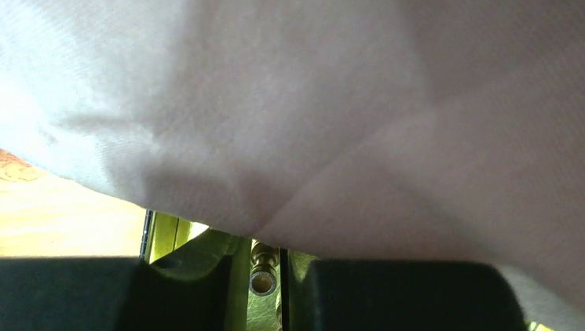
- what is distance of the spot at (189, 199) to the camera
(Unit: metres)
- 0.09 m
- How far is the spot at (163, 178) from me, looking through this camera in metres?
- 0.09 m
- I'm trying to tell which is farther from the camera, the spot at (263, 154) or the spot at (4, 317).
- The spot at (263, 154)
